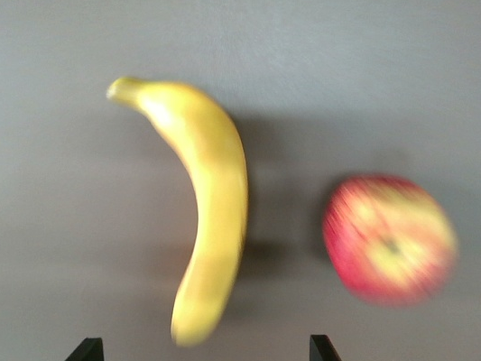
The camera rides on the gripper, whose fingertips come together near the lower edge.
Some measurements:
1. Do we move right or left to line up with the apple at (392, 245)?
right
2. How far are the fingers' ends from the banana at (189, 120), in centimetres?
approx. 13.1 cm
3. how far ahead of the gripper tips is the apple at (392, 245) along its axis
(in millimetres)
approx. 37 mm
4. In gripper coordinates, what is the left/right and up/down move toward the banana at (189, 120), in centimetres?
1.6 cm left, then 11.4 cm up
